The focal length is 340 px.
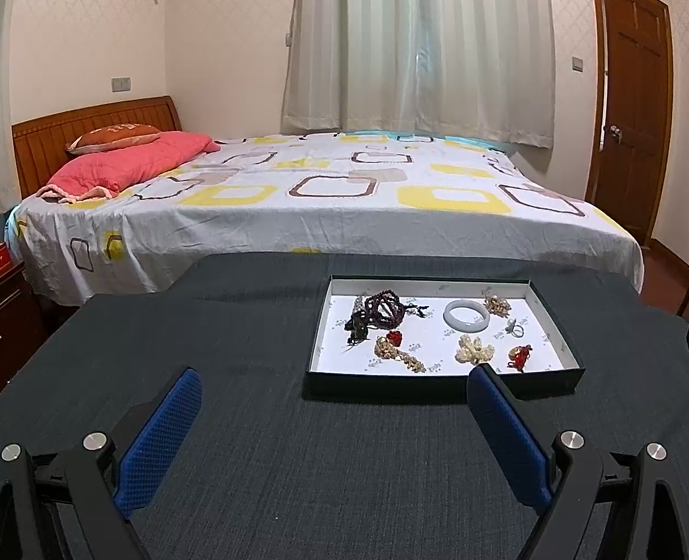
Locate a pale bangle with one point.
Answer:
(466, 314)

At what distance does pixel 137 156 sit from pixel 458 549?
1503mm

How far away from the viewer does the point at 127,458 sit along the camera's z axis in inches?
2.40

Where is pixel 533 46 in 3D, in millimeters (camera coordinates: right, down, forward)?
(1131, -1373, 1445)

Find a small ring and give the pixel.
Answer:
(513, 330)

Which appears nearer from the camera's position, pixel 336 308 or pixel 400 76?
pixel 336 308

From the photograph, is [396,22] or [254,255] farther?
[396,22]

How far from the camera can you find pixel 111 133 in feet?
3.625

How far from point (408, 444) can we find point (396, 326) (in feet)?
0.611

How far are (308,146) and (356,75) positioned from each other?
58.7 cm

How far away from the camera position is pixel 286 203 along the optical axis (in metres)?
0.752

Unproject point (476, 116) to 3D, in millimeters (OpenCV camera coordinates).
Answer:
(762, -934, 1705)

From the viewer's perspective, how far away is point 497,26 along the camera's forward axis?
4.665 ft

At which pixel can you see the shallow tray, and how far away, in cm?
(553, 330), 40.7 cm

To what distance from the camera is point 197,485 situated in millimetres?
253

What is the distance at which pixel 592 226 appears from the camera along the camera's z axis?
0.640 m

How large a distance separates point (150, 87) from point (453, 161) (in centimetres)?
192.4

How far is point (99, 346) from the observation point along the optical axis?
40.8 cm

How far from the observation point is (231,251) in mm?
741
